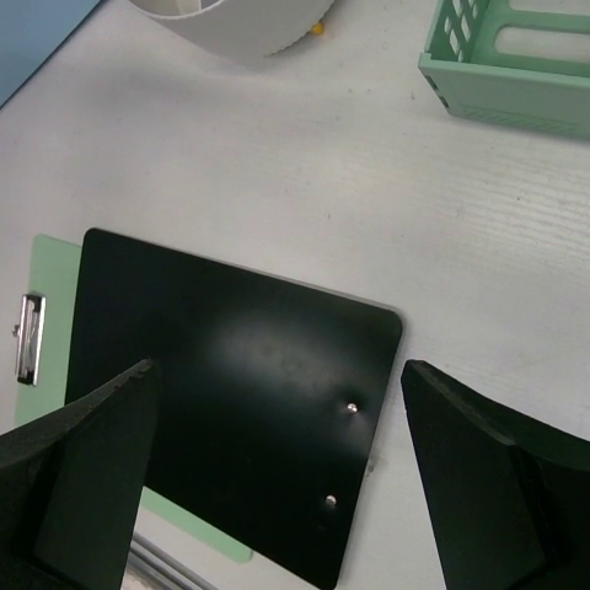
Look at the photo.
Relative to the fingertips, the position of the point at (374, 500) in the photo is lower.
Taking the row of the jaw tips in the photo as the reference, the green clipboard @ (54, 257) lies above it.
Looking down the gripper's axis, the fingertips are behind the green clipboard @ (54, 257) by 267 mm.
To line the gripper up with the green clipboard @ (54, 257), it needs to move 225 mm to the left.
